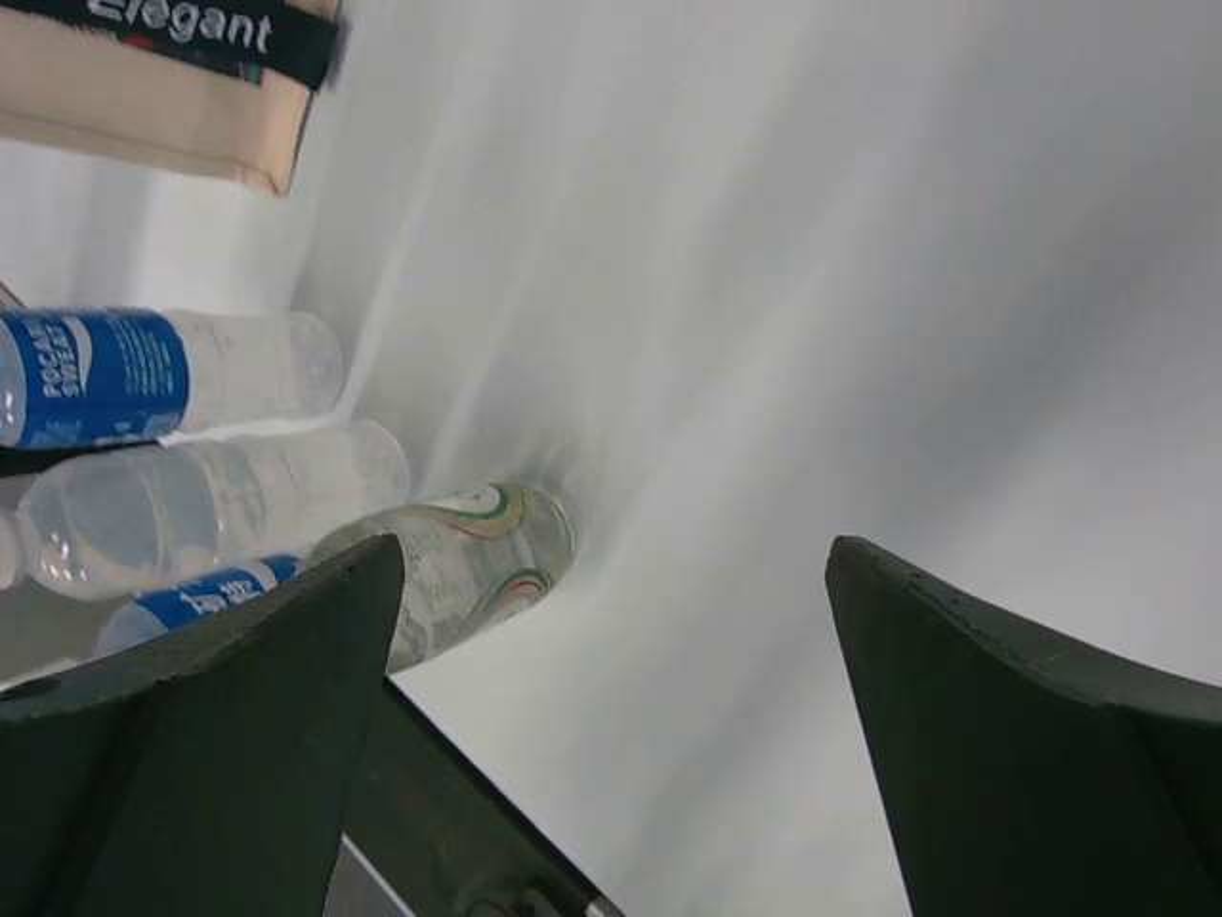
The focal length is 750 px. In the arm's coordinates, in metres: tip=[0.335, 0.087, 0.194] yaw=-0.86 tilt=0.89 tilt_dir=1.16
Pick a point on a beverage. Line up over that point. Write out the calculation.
Beverage: at (489, 549)
Going straight down, the gripper lands at: (828, 459)
Offset right in the picture ≈ -0.127 m
Offset up in the picture ≈ -0.039 m
Picture right, in the arm's axes = (cos(yaw), sin(yaw)) = (cos(-0.86), sin(-0.86)) = (0.652, -0.758)
Picture up, in the arm's axes = (-sin(yaw), cos(yaw)) = (0.758, 0.652)
Move = offset right × picture right + offset up × picture up = -0.127 × (0.652, -0.758) + (-0.039) × (0.758, 0.652) = (-0.112, 0.071) m
Goal = tip + move = (0.335, 0.087) + (-0.112, 0.071) = (0.223, 0.158) m
Distance to move = √((-0.112)² + 0.071²) = 0.133 m
Lined up before the move (within 0.02 m)? 0.133 ≥ 0.02, so no
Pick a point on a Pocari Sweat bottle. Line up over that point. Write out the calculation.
Pocari Sweat bottle: at (90, 377)
Going straight down, the gripper lands at: (828, 459)
Offset right in the picture ≈ -0.291 m
Offset up in the picture ≈ 0.036 m
Picture right, in the arm's axes = (cos(yaw), sin(yaw)) = (cos(-0.86), sin(-0.86)) = (0.652, -0.758)
Picture up, in the arm's axes = (-sin(yaw), cos(yaw)) = (0.758, 0.652)
Move = offset right × picture right + offset up × picture up = -0.291 × (0.652, -0.758) + 0.036 × (0.758, 0.652) = (-0.162, 0.244) m
Goal = tip + move = (0.335, 0.087) + (-0.162, 0.244) = (0.173, 0.331) m
Distance to move = √((-0.162)² + 0.244²) = 0.293 m
Lined up before the move (within 0.02 m)? 0.293 ≥ 0.02, so no
